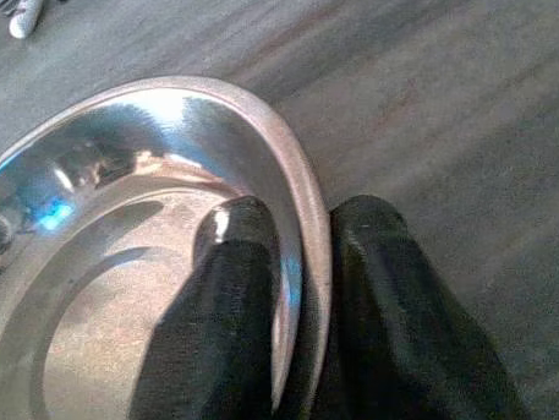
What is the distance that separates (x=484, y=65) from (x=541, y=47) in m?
0.012

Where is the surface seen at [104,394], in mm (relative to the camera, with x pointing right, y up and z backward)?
(-46, -49, -131)

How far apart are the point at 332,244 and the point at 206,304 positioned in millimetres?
30

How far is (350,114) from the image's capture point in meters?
0.131

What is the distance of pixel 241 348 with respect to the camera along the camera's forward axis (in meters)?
0.062

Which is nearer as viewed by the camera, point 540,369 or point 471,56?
point 540,369

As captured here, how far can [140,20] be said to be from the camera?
224mm

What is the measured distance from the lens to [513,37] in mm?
119

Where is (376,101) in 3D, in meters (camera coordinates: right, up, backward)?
(0.025, 0.028, -0.129)

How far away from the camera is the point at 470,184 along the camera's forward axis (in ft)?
0.346

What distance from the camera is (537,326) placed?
0.087 m

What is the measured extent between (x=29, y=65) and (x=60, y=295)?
162 mm

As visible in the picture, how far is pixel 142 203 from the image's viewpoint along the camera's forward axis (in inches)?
6.28

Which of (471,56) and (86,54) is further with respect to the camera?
(86,54)

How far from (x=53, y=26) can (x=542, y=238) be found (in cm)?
27.7

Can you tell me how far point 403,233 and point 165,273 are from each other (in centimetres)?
8.2

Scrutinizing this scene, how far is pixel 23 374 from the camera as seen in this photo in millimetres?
147

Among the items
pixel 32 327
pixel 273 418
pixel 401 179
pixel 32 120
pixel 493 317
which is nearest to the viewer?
pixel 273 418

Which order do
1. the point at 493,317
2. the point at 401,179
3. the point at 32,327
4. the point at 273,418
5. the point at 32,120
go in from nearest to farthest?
1. the point at 273,418
2. the point at 493,317
3. the point at 401,179
4. the point at 32,327
5. the point at 32,120

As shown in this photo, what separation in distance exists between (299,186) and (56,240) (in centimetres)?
10.8

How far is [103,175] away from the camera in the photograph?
0.165 metres

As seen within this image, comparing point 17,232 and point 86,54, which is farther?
point 86,54

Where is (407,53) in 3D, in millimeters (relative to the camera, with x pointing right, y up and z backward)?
(34, 42, -132)
